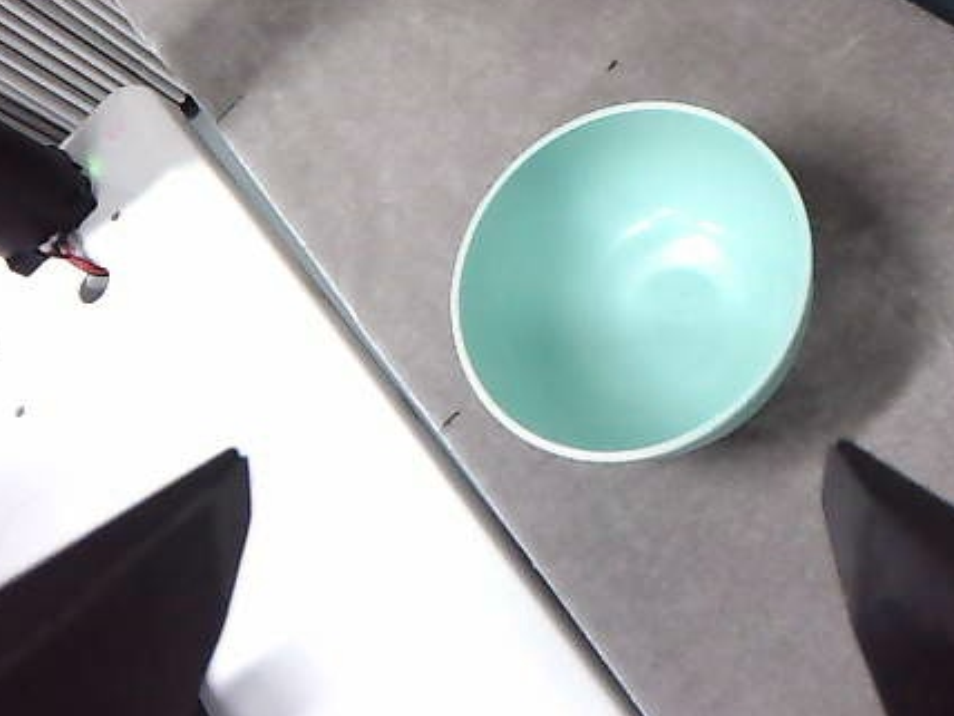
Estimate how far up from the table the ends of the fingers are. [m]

0.216 meters.

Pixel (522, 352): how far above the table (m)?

0.030 meters.

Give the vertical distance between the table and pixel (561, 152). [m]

0.048 meters.

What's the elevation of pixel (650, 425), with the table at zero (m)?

0.018 meters.

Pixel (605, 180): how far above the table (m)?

0.029 meters.

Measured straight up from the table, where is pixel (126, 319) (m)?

0.000 meters.

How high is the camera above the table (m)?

0.329 meters.

